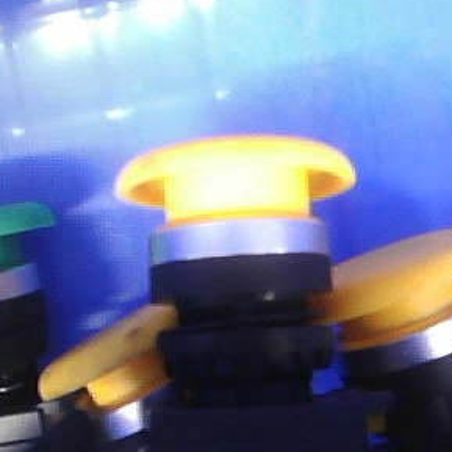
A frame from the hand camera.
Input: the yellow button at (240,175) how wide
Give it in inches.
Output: 0.5 in
